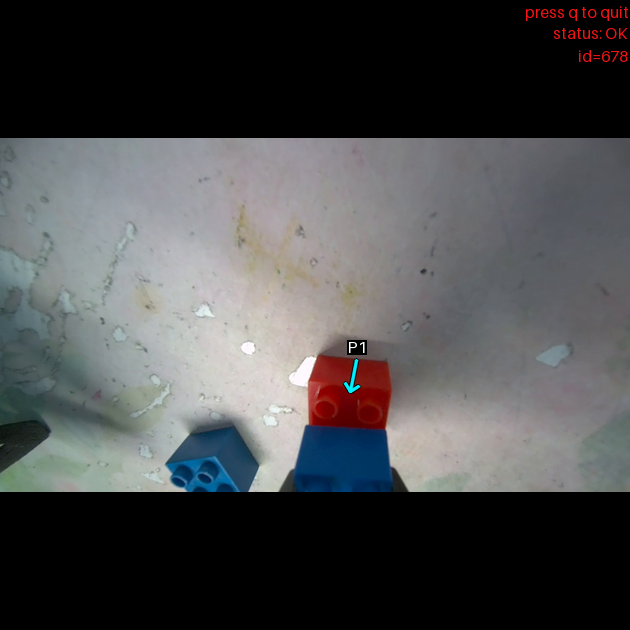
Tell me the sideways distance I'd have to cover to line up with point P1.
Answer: 0.4 centimetres right
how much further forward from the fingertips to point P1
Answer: 0.7 centimetres
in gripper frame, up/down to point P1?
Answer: 3.4 centimetres up
